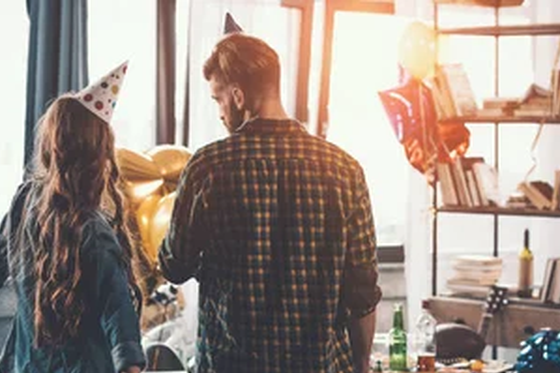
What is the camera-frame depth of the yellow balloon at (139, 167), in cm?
641.0
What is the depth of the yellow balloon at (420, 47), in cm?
771.9
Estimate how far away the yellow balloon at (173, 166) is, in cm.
653.5
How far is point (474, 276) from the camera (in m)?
7.895
